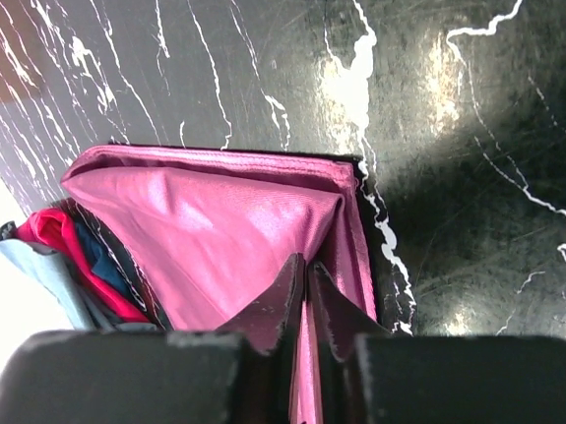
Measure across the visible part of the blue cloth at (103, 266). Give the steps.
Real size ≈ 9.1 cm
Endpoints: (75, 225), (122, 295)
Size in the image = √((122 − 75)² + (295 − 225)²) = 84 px
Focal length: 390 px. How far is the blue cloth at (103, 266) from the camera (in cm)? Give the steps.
Depth = focal length × real size ÷ size in the image = 390 × 9.1 ÷ 84 = 42.2 cm
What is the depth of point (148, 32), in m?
0.17
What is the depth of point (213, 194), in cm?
18.6
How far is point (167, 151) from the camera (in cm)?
20.9
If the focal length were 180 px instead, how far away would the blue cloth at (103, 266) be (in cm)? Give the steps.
Depth = focal length × real size ÷ size in the image = 180 × 9.1 ÷ 84 = 19.5 cm
